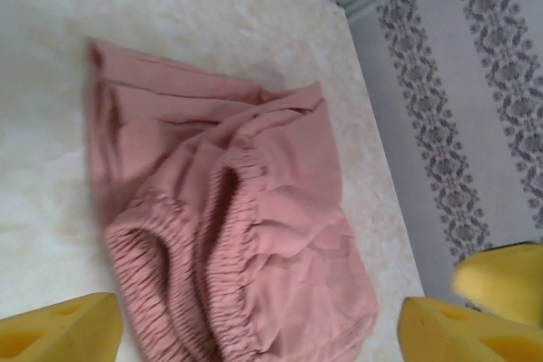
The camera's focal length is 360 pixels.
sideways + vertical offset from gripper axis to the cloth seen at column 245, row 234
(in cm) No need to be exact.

It's 1 cm to the left and 7 cm down in the gripper's frame.

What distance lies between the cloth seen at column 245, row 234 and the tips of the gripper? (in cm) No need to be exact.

Around 15 cm to the cloth seen at column 245, row 234.

